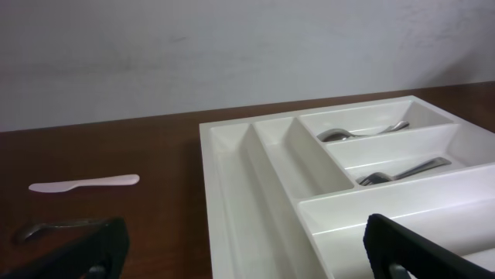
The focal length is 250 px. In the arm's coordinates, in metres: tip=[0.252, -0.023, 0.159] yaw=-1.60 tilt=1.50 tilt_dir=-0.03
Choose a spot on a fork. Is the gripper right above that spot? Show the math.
Fork: pixel (421, 167)
Spot straight below the gripper: below the picture
Error right in the picture: about 0.262 m
Error up in the picture: about 0.248 m
Picture right, in the arm's axes = (cos(yaw), sin(yaw)) = (cos(-1.60), sin(-1.60)) = (-0.029, -1.000)
Picture up, in the arm's axes = (-sin(yaw), cos(yaw)) = (1.000, -0.029)
Move = error right * picture right + error up * picture up = 0.262 * (-0.029, -1.000) + 0.248 * (1.000, -0.029) = (0.240, -0.269) m
Target = tip + move = (0.252, -0.023) + (0.240, -0.269) = (0.492, -0.292) m
Distance to move = sqrt(0.240^2 + (-0.269)^2) = 0.361 m
Lined up (within 0.02 m)? 0.361 >= 0.02, so no
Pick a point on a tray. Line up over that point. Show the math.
Tray: pixel (291, 206)
Spot straight below the gripper: below the picture
Error right in the picture: about 0.040 m
Error up in the picture: about 0.130 m
Picture right, in the arm's axes = (cos(yaw), sin(yaw)) = (cos(-1.60), sin(-1.60)) = (-0.029, -1.000)
Picture up, in the arm's axes = (-sin(yaw), cos(yaw)) = (1.000, -0.029)
Move = error right * picture right + error up * picture up = 0.040 * (-0.029, -1.000) + 0.130 * (1.000, -0.029) = (0.129, -0.044) m
Target = tip + move = (0.252, -0.023) + (0.129, -0.044) = (0.381, -0.067) m
Distance to move = sqrt(0.129^2 + (-0.044)^2) = 0.136 m
Lined up to begin with (within 0.02 m)? 0.136 >= 0.02, so no
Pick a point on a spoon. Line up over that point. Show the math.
Spoon: pixel (344, 132)
Spot straight below the gripper: below the picture
Error right in the picture: about 0.173 m
Error up in the picture: about 0.348 m
Picture right, in the arm's axes = (cos(yaw), sin(yaw)) = (cos(-1.60), sin(-1.60)) = (-0.029, -1.000)
Picture up, in the arm's axes = (-sin(yaw), cos(yaw)) = (1.000, -0.029)
Move = error right * picture right + error up * picture up = 0.173 * (-0.029, -1.000) + 0.348 * (1.000, -0.029) = (0.343, -0.183) m
Target = tip + move = (0.252, -0.023) + (0.343, -0.183) = (0.595, -0.206) m
Distance to move = sqrt(0.343^2 + (-0.183)^2) = 0.389 m
Lined up to begin with (within 0.02 m)? 0.389 >= 0.02, so no
